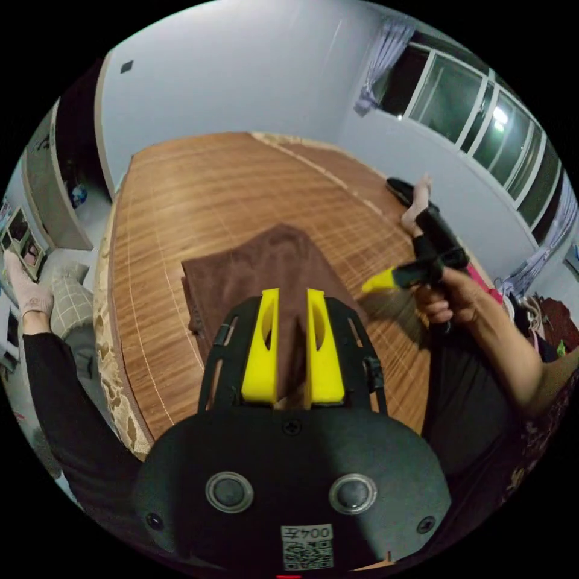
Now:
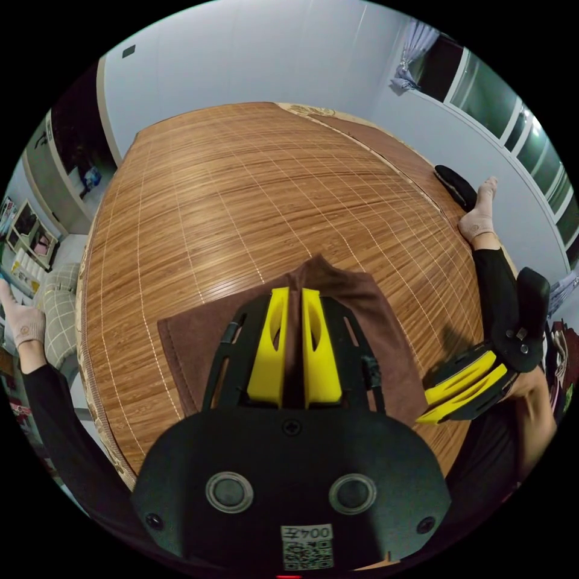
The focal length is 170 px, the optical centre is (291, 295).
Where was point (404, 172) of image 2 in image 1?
[351, 187]
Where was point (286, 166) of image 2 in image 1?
[259, 188]
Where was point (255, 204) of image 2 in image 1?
[239, 212]
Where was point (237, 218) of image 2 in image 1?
[228, 220]
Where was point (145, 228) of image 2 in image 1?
[164, 225]
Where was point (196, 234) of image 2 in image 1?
[202, 228]
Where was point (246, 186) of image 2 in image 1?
[232, 201]
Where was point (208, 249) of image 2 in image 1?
[210, 237]
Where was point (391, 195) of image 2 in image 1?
[338, 206]
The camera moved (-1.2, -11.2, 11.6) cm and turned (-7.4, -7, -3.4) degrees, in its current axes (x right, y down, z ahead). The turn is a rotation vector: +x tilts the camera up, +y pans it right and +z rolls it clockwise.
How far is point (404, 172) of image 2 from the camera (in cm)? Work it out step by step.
Same point in image 1: (351, 187)
Lens distortion: too large to triangulate
Depth: about 43.6 cm
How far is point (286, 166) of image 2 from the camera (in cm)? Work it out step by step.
Same point in image 1: (259, 188)
Lens distortion: too large to triangulate
Depth: about 30.9 cm
